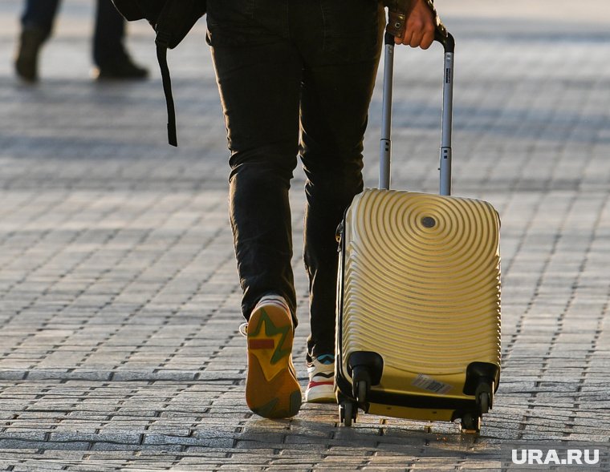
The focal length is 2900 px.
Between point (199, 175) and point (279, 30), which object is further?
point (199, 175)

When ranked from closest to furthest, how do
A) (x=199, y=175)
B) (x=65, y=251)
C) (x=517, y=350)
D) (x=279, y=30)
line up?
(x=279, y=30) → (x=517, y=350) → (x=65, y=251) → (x=199, y=175)

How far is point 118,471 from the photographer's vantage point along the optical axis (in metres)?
7.24

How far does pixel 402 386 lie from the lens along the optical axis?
297 inches

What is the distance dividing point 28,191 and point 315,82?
8891mm

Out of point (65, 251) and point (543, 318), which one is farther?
point (65, 251)

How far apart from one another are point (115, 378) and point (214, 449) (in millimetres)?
1688

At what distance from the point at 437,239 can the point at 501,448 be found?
580 millimetres

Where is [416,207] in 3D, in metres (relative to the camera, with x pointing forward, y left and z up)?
(7.78, -0.30, 0.08)

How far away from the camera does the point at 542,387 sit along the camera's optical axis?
906 centimetres

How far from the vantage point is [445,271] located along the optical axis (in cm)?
768

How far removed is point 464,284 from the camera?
303 inches

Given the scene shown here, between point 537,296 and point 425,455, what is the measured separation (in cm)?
442

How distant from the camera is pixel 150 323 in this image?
1102cm

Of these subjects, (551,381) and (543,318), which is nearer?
(551,381)

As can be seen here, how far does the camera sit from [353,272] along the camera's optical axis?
7741 mm

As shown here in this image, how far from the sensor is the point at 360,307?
7.70m

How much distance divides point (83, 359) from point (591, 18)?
3070cm

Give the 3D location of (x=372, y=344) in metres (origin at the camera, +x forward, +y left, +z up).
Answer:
(7.63, -0.18, -0.29)

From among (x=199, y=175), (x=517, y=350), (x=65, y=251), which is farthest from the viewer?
(x=199, y=175)

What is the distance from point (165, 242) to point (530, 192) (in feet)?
10.2

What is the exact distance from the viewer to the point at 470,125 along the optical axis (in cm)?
2176

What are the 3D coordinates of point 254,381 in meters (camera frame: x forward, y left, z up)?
(7.89, 0.14, -0.40)
